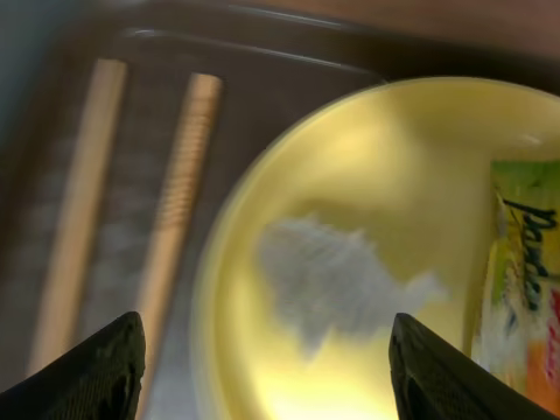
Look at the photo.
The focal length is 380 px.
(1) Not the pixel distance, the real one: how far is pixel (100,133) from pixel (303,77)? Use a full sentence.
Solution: distance from pixel (100,133) to pixel (303,77) is roughly 9.6 cm
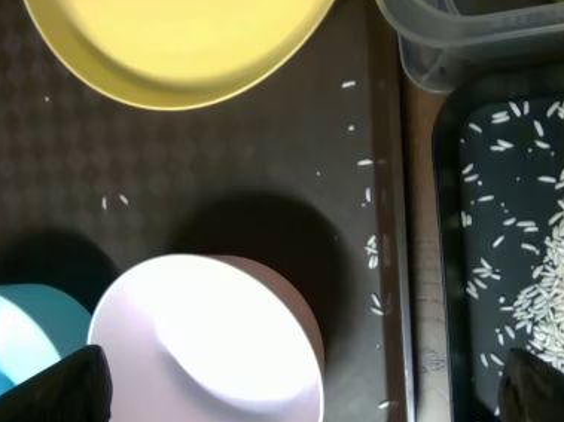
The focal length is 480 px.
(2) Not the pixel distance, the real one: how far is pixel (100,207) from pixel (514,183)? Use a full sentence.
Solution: distance from pixel (100,207) to pixel (514,183) is roughly 21.7 cm
